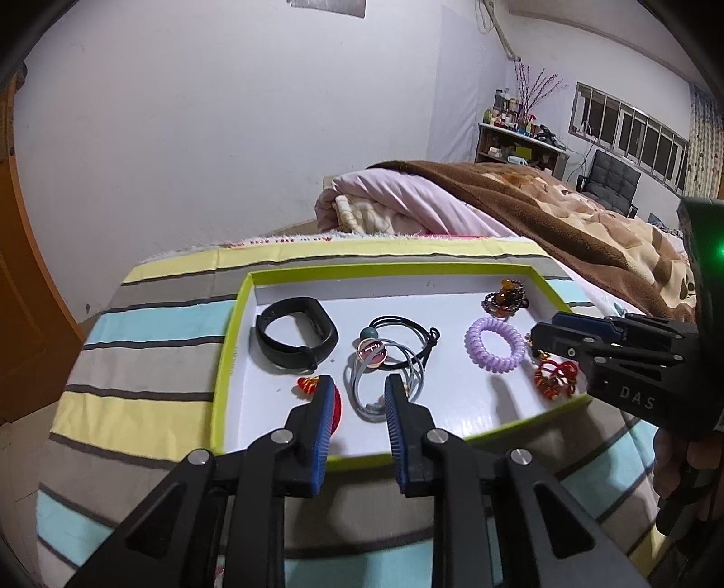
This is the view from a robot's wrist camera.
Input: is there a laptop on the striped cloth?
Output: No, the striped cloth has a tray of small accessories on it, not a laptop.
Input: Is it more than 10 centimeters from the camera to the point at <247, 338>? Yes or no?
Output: Yes.
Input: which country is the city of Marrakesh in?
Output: Marrakesh is in Morocco.
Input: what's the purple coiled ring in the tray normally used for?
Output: It's normally used as a hair tie to hold hair back.
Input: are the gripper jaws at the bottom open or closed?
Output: Open, holding nothing
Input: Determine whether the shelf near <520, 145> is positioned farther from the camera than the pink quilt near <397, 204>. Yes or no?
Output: Yes.
